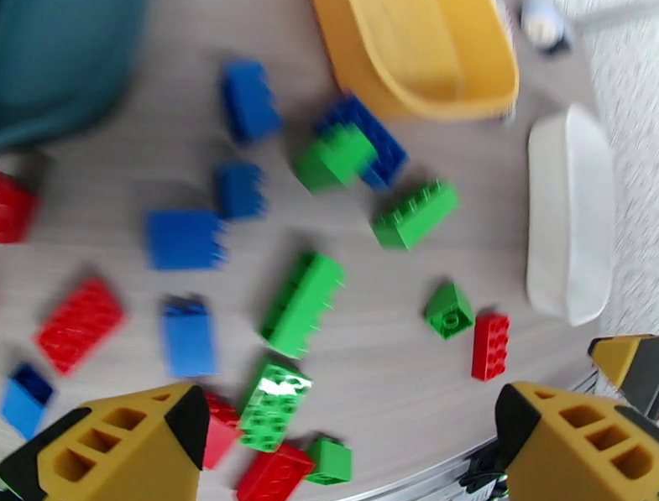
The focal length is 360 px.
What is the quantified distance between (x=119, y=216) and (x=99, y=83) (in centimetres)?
8.6

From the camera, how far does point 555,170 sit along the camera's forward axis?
11.96 inches

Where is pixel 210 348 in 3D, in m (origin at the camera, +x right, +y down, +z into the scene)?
(-0.071, 0.058, 0.195)

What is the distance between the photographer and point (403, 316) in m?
0.278

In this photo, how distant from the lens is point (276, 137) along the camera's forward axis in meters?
0.226

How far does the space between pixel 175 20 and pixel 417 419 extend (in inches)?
15.10

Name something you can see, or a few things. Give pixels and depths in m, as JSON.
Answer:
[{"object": "white bin", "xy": [570, 221], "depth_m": 0.285}]

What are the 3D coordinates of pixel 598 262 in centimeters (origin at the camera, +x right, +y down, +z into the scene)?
(36.2, 1.7, 36.8)

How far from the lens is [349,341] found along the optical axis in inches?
10.05

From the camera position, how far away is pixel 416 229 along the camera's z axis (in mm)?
240

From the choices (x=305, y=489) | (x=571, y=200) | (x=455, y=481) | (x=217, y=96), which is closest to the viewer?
(x=217, y=96)

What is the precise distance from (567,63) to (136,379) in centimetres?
70.5

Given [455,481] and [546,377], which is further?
[546,377]

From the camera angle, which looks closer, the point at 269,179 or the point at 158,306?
the point at 158,306

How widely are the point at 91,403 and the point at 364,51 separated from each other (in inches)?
8.31

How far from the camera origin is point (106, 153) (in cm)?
17.5

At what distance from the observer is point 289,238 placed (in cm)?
23.2

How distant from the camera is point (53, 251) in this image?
0.161 m
